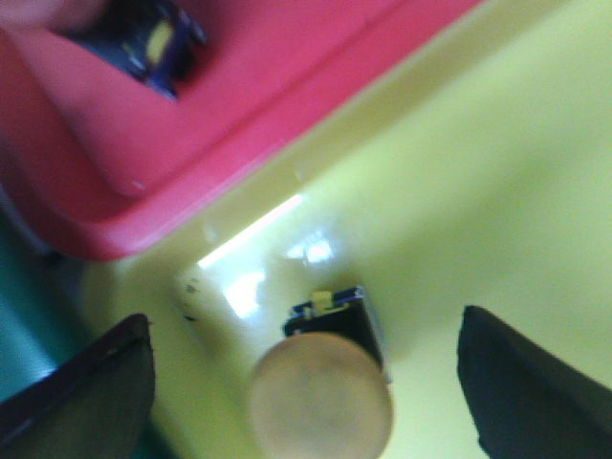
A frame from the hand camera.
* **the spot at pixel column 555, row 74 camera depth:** 17.7 cm
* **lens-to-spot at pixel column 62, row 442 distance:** 7.4 cm
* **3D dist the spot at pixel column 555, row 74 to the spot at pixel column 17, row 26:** 17.7 cm
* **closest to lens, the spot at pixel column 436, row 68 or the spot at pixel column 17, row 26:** the spot at pixel column 17, row 26
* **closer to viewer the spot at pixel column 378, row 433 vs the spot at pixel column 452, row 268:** the spot at pixel column 378, row 433
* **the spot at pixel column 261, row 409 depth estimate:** 12.0 cm
